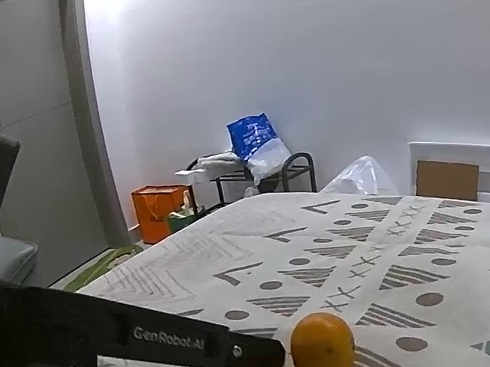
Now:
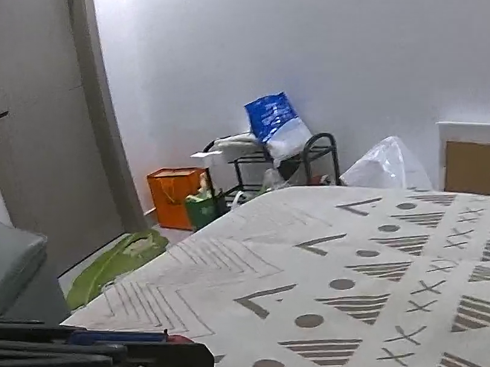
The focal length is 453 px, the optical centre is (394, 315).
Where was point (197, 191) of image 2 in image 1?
[180, 208]
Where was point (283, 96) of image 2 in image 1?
[263, 117]
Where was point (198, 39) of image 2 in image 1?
[184, 60]
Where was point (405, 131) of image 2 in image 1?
[379, 153]
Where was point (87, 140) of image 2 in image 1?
[75, 156]
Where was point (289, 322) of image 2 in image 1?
[255, 286]
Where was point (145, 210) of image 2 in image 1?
[129, 227]
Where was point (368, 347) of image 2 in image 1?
[314, 301]
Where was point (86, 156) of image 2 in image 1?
[73, 171]
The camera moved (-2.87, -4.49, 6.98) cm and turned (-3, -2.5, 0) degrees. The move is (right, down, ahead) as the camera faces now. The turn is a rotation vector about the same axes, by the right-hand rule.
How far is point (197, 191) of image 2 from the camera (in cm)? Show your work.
In image 1: (180, 208)
Lens distortion: too large to triangulate
Depth by eye ≈ 214.0 cm
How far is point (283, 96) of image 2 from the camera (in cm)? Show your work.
In image 1: (263, 117)
Lens distortion: too large to triangulate
Depth by eye ≈ 174.1 cm
